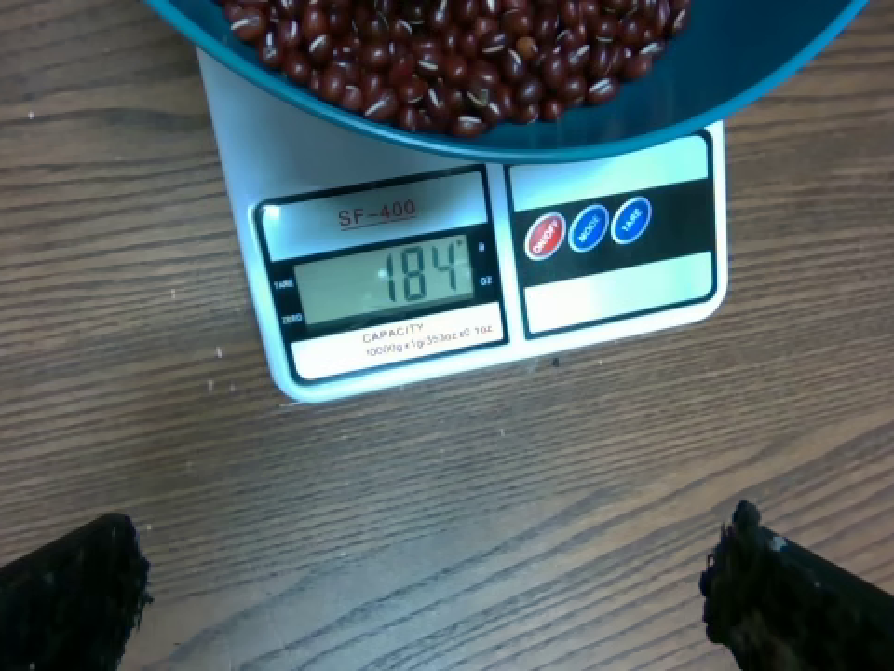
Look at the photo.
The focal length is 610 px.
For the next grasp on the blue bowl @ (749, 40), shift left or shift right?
right
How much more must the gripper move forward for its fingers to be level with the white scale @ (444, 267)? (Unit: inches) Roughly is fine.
4 in
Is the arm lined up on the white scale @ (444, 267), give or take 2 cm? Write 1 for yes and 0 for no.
1
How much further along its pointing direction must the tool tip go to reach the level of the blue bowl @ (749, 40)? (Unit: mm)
63 mm
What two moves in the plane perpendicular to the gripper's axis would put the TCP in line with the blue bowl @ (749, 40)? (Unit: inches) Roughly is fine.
right: 2 in, up: 3 in
